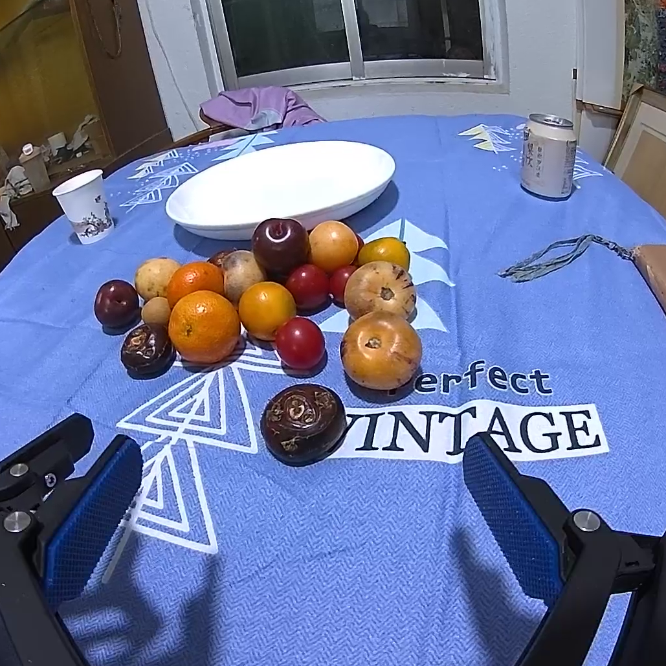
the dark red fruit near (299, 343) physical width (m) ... 0.028
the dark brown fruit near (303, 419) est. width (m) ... 0.042
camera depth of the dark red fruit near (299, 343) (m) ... 0.231
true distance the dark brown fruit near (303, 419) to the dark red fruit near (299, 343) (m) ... 0.055
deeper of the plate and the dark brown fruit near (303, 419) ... plate
